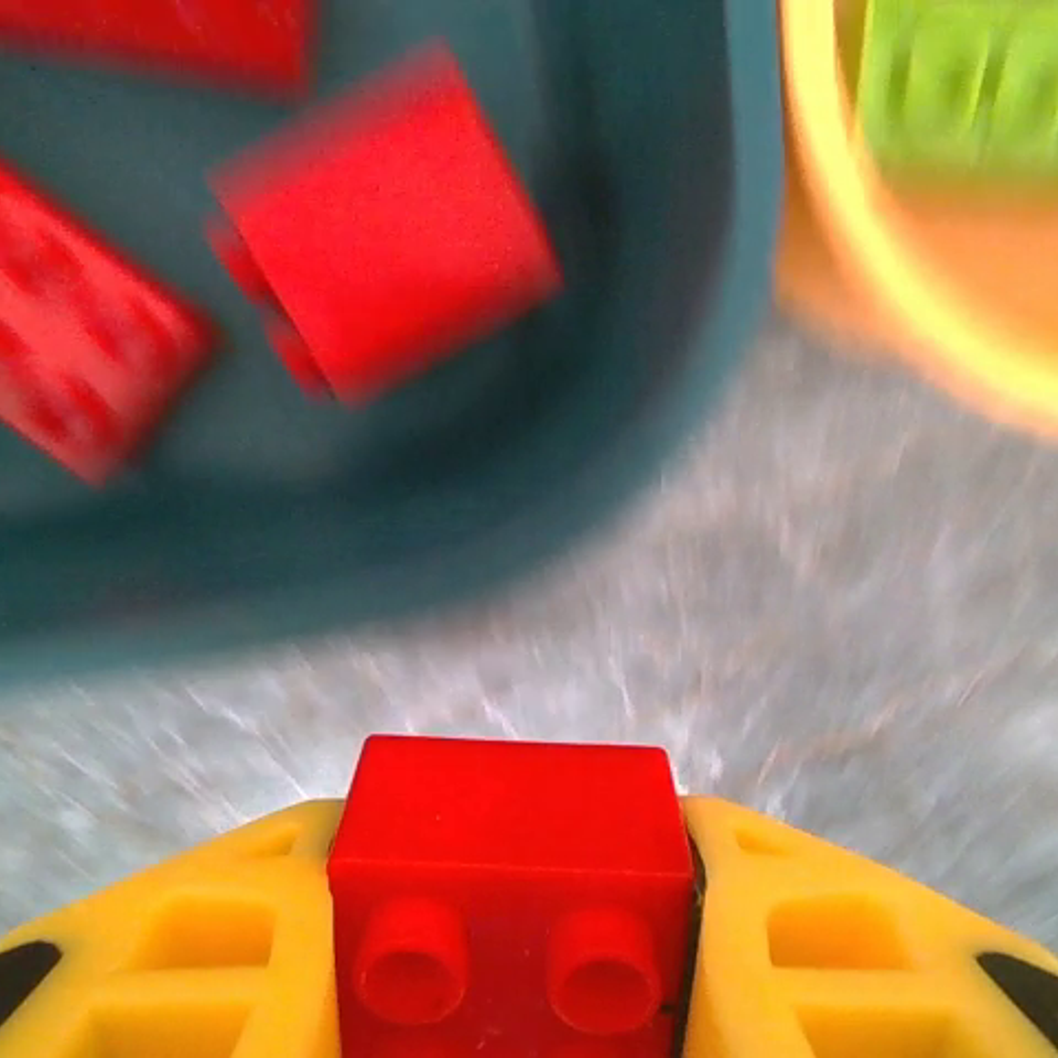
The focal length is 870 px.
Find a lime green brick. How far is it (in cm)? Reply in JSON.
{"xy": [1030, 89], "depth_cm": 14.6}
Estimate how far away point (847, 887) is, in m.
0.070
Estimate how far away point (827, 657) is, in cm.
17.9
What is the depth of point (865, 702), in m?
0.181
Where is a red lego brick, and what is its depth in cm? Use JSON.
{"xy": [508, 827], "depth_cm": 7.3}
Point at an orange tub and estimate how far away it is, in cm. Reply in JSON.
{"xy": [887, 309], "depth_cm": 10.0}
